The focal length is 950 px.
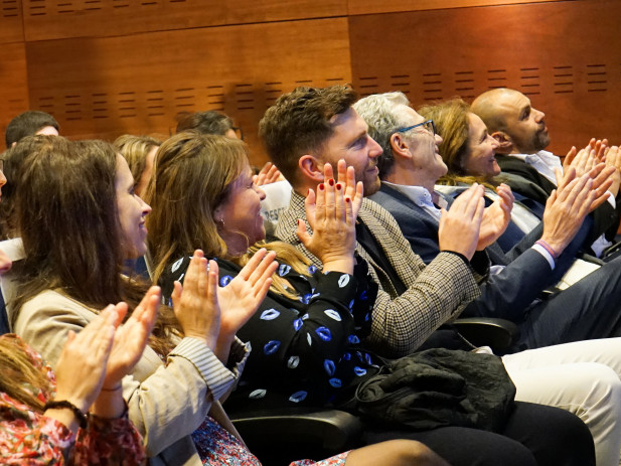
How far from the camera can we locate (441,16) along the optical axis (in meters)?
5.32

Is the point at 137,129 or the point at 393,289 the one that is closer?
the point at 393,289

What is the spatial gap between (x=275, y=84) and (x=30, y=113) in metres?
1.38

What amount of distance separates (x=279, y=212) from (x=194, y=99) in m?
2.60

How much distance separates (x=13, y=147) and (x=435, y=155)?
1.35 meters

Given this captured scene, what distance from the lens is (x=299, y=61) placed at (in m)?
5.36

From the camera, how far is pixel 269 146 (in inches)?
110

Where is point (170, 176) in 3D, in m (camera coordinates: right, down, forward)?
(-0.33, -0.13, 2.21)

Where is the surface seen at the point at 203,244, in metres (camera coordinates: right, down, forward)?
(-0.24, 0.03, 2.17)

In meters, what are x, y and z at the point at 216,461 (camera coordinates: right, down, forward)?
(-0.17, 0.42, 1.76)

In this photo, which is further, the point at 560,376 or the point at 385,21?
the point at 385,21

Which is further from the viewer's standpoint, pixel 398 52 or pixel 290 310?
pixel 398 52

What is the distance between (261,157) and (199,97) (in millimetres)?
506

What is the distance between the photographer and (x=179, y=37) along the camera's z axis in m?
5.40

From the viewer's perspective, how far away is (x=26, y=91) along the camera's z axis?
18.2ft

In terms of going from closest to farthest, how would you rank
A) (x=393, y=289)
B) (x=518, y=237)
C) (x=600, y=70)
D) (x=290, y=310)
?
1. (x=290, y=310)
2. (x=393, y=289)
3. (x=518, y=237)
4. (x=600, y=70)

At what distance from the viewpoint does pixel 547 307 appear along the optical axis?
118 inches

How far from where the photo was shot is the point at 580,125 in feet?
17.5

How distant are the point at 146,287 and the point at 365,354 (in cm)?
56

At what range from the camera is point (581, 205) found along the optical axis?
315cm

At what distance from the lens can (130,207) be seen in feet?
6.35

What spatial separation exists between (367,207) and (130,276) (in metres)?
0.90

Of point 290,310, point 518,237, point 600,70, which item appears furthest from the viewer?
point 600,70
